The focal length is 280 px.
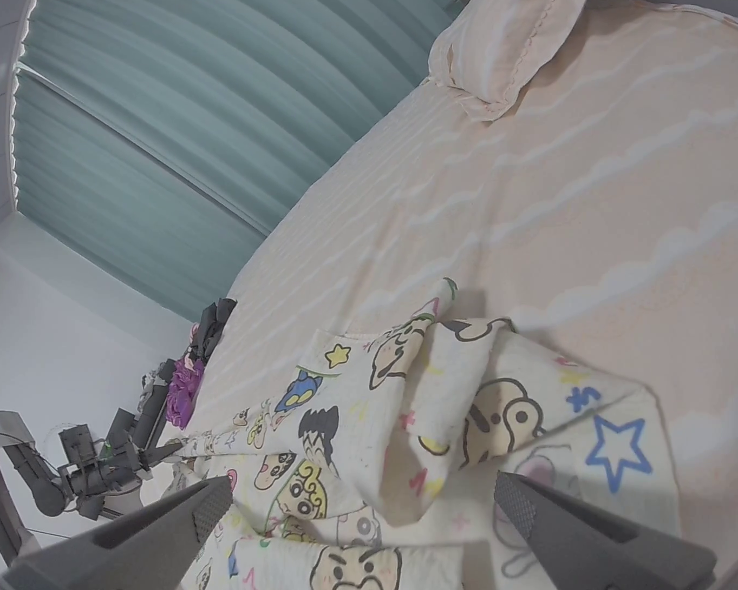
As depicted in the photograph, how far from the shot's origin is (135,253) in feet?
6.261

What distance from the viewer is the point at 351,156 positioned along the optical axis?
0.954m

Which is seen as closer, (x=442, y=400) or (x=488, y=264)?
(x=442, y=400)

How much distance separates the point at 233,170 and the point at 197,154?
244 millimetres

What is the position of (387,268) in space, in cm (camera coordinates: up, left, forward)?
(2.3, -1.6, 24.9)

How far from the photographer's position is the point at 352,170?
29.32 inches

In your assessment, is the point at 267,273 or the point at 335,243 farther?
the point at 267,273

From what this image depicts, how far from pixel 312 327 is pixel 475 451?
0.243m

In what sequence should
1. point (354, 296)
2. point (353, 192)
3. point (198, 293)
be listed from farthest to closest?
point (198, 293) → point (353, 192) → point (354, 296)

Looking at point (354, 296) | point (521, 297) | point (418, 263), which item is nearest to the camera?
point (521, 297)

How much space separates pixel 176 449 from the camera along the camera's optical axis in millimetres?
416

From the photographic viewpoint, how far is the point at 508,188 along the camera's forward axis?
0.207m

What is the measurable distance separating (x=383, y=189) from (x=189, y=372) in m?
0.920

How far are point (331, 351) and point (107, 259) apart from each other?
2.887 meters

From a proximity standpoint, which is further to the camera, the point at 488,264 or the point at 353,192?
the point at 353,192

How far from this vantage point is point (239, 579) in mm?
108

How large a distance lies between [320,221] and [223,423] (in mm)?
465

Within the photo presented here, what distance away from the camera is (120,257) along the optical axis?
1.925m

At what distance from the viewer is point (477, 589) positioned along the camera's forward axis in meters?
0.067

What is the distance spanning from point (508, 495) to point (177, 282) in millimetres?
2679

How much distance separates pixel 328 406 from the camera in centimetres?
12.9

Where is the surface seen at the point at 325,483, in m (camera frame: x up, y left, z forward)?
(-0.111, 0.025, 0.141)

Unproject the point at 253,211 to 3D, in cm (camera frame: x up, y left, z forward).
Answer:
(55.9, 73.6, 172.6)
